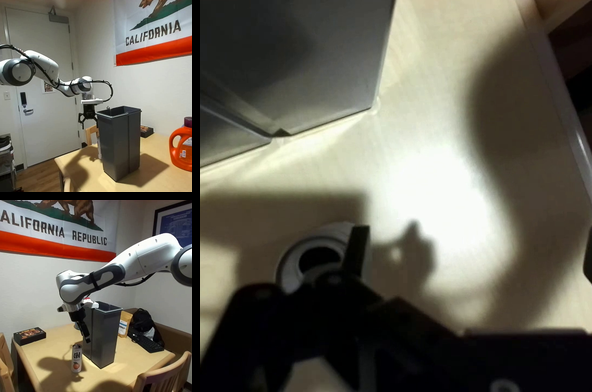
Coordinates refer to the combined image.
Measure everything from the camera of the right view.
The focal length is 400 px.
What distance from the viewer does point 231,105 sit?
0.227 m

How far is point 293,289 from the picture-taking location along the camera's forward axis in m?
0.233

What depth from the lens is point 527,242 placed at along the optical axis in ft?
1.283

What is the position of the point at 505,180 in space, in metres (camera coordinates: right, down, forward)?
(0.108, -0.015, 0.391)

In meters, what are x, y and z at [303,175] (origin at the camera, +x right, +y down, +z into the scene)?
(-0.087, -0.020, 0.378)

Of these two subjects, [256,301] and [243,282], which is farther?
[243,282]

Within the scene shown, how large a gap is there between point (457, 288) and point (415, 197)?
0.097 m

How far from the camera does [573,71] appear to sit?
3.939ft

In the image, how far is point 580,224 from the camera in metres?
0.395

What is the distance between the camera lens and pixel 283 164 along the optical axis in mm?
377

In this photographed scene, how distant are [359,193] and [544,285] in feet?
0.665

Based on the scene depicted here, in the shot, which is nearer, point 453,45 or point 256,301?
point 256,301

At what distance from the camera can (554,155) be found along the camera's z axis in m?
0.395

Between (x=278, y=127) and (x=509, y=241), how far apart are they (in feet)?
0.782

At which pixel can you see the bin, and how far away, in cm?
[278, 65], 19.2 cm

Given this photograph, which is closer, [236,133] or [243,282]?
[236,133]

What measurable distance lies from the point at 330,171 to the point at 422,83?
123 millimetres

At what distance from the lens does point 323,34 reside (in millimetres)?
174
